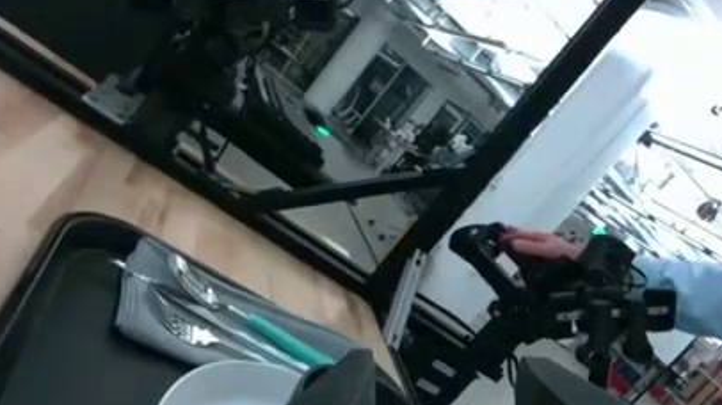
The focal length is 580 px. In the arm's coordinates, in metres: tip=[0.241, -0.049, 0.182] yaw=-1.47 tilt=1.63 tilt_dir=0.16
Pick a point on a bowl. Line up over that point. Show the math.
Bowl: at (230, 395)
Spot straight below the gripper: below the picture
Offset right in the picture ≈ -0.012 m
Offset up in the picture ≈ 0.236 m
Picture right, in the arm's axes = (cos(yaw), sin(yaw)) = (cos(-1.47), sin(-1.47)) = (0.101, -0.995)
Picture up, in the arm's axes = (-sin(yaw), cos(yaw)) = (0.995, 0.101)
Move = offset right × picture right + offset up × picture up = -0.012 × (0.101, -0.995) + 0.236 × (0.995, 0.101) = (0.234, 0.036) m
Target = tip + move = (0.241, -0.049) + (0.234, 0.036) = (0.475, -0.013) m
Length of the move = √(0.234² + 0.036²) = 0.237 m
Already lined up (within 0.02 m)? 0.237 ≥ 0.02, so no
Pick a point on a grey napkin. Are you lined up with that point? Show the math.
Grey napkin: at (137, 324)
Spot straight below the gripper: below the picture
Offset right in the picture ≈ -0.086 m
Offset up in the picture ≈ 0.243 m
Picture right, in the arm's axes = (cos(yaw), sin(yaw)) = (cos(-1.47), sin(-1.47)) = (0.101, -0.995)
Picture up, in the arm's axes = (-sin(yaw), cos(yaw)) = (0.995, 0.101)
Move = offset right × picture right + offset up × picture up = -0.086 × (0.101, -0.995) + 0.243 × (0.995, 0.101) = (0.233, 0.110) m
Target = tip + move = (0.241, -0.049) + (0.233, 0.110) = (0.474, 0.061) m
Length of the move = √(0.233² + 0.110²) = 0.258 m
Lined up (within 0.02 m)? 0.258 ≥ 0.02, so no
